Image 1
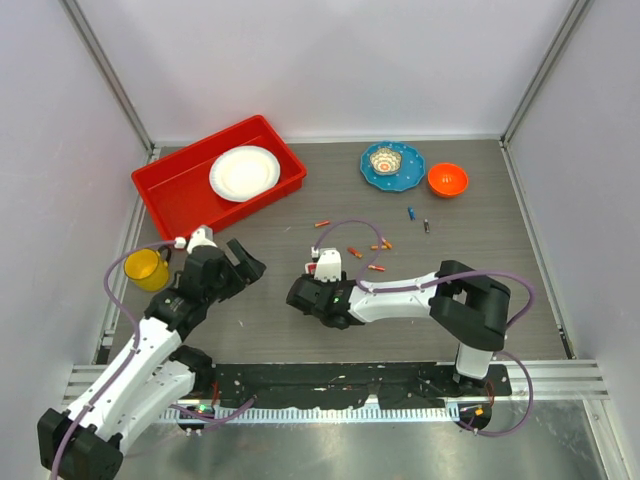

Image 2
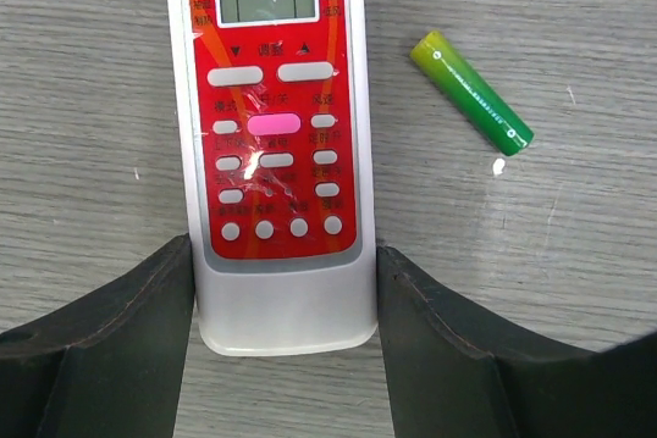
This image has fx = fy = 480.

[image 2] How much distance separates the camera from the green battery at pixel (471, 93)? About 13.5 cm from the camera.
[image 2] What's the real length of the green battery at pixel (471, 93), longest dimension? It measures roughly 4.3 cm.
